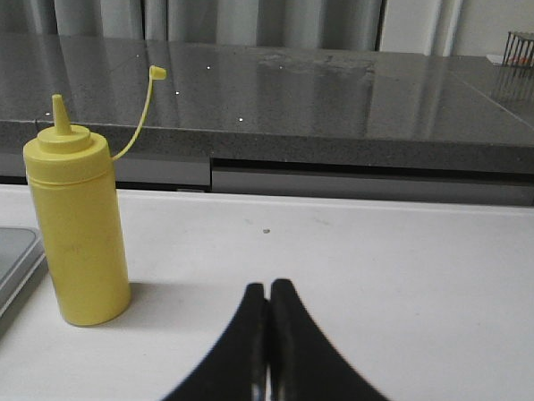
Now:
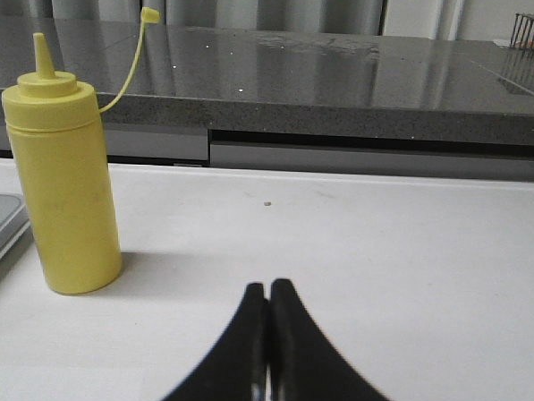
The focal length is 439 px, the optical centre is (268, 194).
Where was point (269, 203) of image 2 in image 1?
[268, 230]
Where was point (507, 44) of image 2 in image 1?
[500, 60]
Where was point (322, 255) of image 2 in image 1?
[317, 284]
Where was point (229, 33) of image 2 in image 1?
[229, 51]
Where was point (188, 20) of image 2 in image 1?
[189, 34]
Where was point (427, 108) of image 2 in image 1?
[418, 138]
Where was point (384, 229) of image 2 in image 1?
[376, 257]
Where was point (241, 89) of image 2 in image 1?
[241, 119]
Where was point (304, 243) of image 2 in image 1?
[300, 272]
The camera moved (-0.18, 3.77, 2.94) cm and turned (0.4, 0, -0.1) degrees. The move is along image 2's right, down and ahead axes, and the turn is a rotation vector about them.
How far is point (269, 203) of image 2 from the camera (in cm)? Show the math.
In image 1: (268, 230)
Lens distortion: small
With the camera's turn undone = (268, 230) rotated by (-0.4, 0, 0.1) degrees = (268, 233)
Shift in y = 233 - 203 = 30 px
Pixels from centre = 233 - 194 = 39 px
Depth = (focal length * move down - pixels from centre * move ahead) / shift = (439 * 3.77 - 39 * 2.94) / 30 = (1655.03 - 114.66) / 30 = 1540.37 / 30 = 51.3 cm
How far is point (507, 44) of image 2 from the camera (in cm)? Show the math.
In image 1: (500, 60)
Lens distortion: small
With the camera's turn undone = (500, 60) rotated by (-0.4, 0, 0.1) degrees = (500, 64)
Shift in y = 64 - 44 = 20 px
Pixels from centre = 64 - 194 = -130 px
Depth = (focal length * move down - pixels from centre * move ahead) / shift = (439 * 3.77 - (-130) * 2.94) / 20 = (1655.03 - (-382.2)) / 20 = 2037.23 / 20 = 101.9 cm
